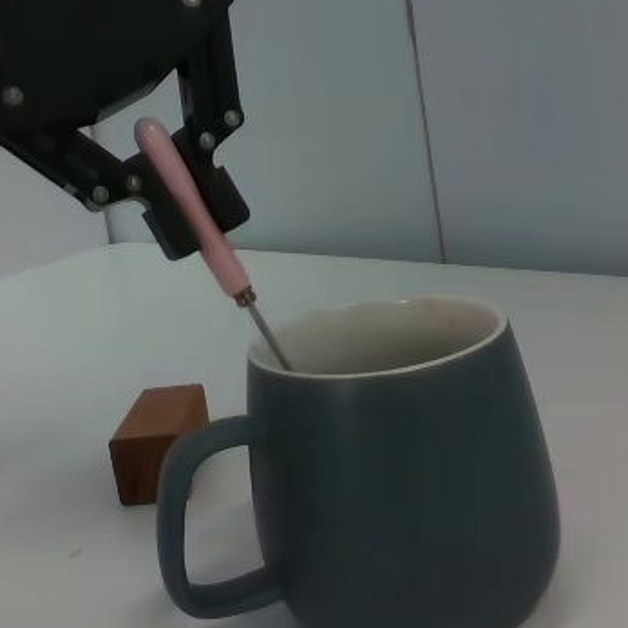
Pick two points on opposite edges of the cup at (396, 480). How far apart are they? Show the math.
True span ≈ 12.2 cm
Edge pixels: (158, 505), (550, 464)
Span in pixels = √((550 − 158)² + (505 − 464)²) = 394 px
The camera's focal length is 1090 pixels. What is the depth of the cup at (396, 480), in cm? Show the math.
Depth = focal length × true span ÷ span in pixels = 1090 × 12.2 ÷ 394 = 33.8 cm
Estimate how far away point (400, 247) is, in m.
0.823
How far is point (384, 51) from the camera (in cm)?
78.1
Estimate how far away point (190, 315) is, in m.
0.775
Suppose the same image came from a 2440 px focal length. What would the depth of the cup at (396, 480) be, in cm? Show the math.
Depth = focal length × true span ÷ span in pixels = 2440 × 12.2 ÷ 394 = 75.6 cm
